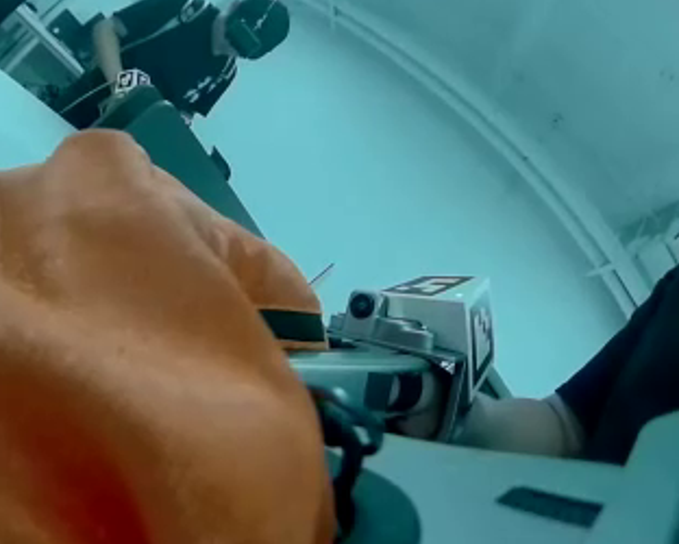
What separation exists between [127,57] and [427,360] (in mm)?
1116

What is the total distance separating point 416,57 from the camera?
2.346 m

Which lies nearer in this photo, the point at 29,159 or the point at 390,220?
the point at 29,159

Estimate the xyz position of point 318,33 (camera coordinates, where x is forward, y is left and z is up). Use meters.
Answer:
(2.516, 0.030, 2.039)

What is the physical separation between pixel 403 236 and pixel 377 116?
0.933 metres

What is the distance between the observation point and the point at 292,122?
7.823 feet

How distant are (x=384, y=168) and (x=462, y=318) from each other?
2.375 meters

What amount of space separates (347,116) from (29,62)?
8.415ft

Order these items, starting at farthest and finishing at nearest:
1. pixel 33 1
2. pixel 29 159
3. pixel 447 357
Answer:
1. pixel 33 1
2. pixel 29 159
3. pixel 447 357

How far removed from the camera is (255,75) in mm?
2396

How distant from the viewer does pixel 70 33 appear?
1696 mm

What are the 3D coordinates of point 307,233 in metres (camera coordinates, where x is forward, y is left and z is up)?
(2.306, 0.210, 0.262)

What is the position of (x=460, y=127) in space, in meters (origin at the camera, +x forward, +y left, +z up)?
(2.566, -0.992, 1.080)

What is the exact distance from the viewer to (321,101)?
2.436 metres

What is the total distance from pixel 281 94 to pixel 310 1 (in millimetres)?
1022

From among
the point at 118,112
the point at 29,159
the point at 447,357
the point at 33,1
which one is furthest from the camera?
the point at 33,1

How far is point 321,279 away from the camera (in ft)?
7.412

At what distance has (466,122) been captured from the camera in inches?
101.43

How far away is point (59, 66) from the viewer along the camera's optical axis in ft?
5.421

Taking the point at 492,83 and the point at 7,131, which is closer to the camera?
the point at 7,131

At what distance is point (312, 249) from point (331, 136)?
87.6cm

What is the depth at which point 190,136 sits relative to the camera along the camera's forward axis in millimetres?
363

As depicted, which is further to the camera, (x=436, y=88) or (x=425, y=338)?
(x=436, y=88)
